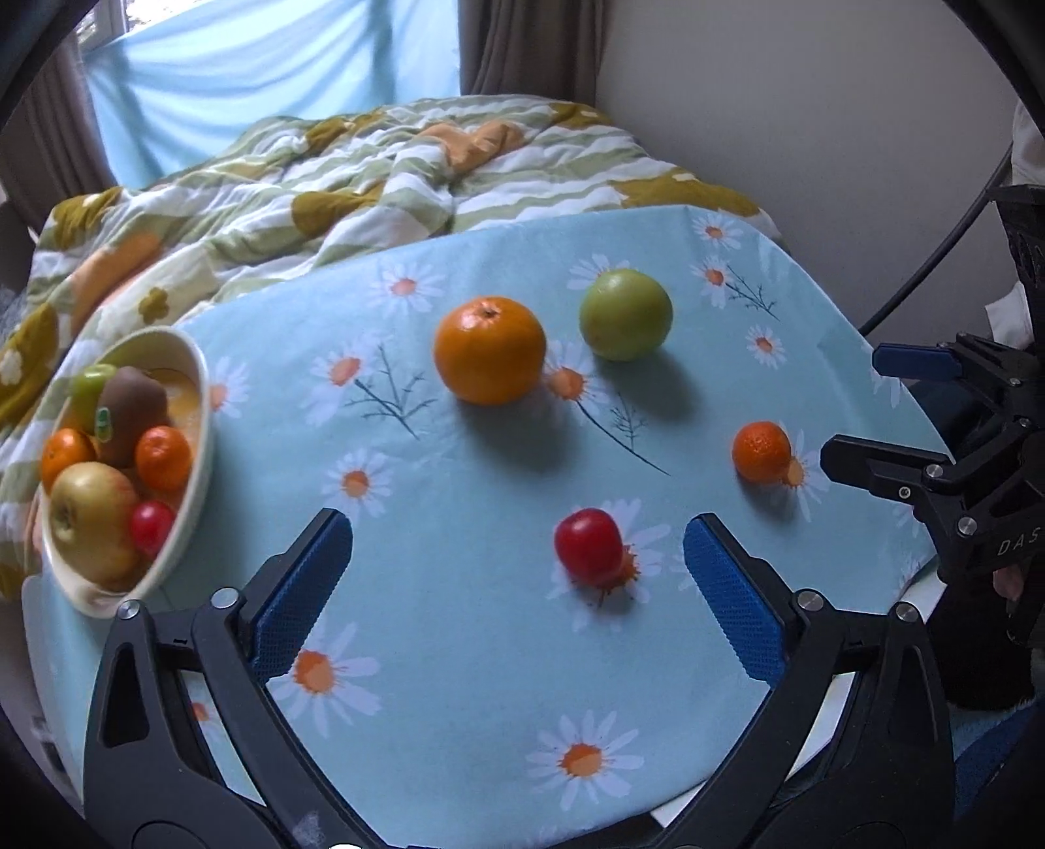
If you crop this photo a little at a time from the top edge, which of the small red fruit at pixel 589,546 or the green fruit at pixel 626,311 gets cut off first?
Answer: the green fruit
If someone viewed this photo upside down, would the small red fruit at pixel 589,546 look higher than the green fruit at pixel 626,311 to them?
Answer: yes
